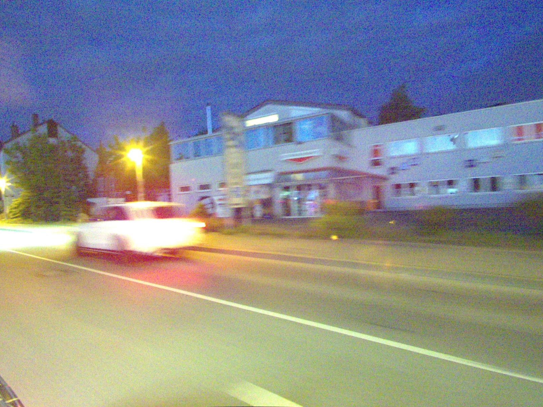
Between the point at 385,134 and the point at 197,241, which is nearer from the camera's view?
the point at 197,241

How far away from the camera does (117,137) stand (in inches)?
1686

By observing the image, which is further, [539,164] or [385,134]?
[385,134]

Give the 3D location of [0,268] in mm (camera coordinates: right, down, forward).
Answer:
(-6957, 1632, 8324)

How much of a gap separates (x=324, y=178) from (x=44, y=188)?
23.7 meters

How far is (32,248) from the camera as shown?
42.9 ft

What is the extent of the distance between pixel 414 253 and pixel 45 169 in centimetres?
2766

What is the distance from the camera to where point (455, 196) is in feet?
80.9

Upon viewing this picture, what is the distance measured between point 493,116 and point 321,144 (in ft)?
38.1

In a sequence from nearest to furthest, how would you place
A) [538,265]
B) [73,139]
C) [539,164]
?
[538,265]
[539,164]
[73,139]

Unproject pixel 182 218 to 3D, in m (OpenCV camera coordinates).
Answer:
(-2.07, 0.33, 7.77)

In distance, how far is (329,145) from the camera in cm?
2310

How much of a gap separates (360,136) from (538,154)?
11.3 meters

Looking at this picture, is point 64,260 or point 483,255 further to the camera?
point 64,260

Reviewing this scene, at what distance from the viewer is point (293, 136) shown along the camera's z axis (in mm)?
24881

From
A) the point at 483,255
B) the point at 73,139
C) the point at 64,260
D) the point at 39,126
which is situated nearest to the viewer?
the point at 483,255

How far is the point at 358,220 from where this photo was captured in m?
10.6

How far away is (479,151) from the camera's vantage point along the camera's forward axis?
78.5 feet

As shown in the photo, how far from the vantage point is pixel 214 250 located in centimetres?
832

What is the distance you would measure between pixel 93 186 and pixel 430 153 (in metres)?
34.9

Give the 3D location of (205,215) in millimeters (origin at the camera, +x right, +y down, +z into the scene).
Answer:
(-1650, 290, 8346)

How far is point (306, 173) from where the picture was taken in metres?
23.9

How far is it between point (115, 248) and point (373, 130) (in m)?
23.2
